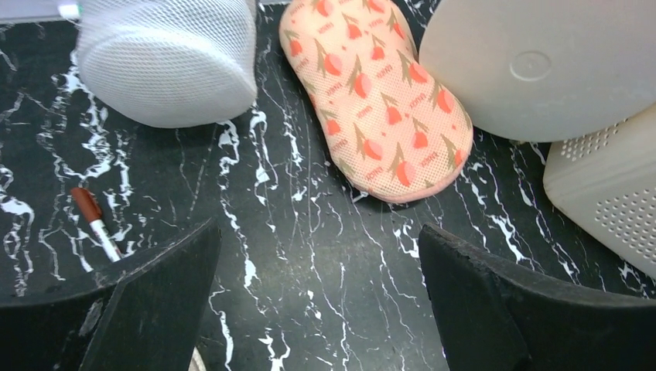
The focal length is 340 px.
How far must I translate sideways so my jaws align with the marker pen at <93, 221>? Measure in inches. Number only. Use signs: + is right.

-8.9

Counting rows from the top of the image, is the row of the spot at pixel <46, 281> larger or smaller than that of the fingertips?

larger

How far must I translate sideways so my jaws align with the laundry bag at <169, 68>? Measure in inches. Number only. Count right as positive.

-4.8

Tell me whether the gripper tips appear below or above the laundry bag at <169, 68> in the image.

below

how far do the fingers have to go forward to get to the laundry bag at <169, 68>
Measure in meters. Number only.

0.165

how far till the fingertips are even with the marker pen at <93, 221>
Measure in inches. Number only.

4.0

